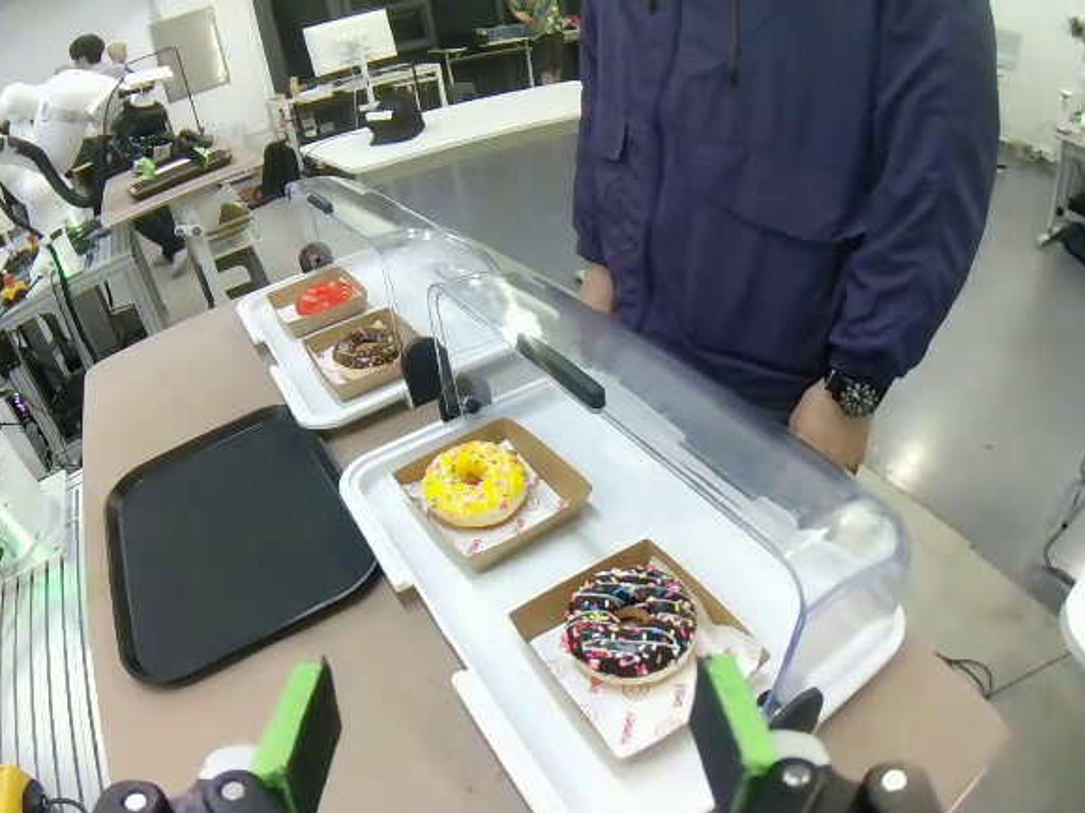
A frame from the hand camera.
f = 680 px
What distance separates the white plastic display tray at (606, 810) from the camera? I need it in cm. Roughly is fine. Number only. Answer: 38
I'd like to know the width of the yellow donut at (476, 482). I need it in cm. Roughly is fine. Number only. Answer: 9
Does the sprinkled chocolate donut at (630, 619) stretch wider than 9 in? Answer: no
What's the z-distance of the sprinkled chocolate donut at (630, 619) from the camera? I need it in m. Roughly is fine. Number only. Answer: 0.45
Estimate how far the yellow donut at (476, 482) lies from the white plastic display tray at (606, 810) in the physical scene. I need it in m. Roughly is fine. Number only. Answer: 0.31
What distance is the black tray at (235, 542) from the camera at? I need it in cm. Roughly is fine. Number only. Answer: 63
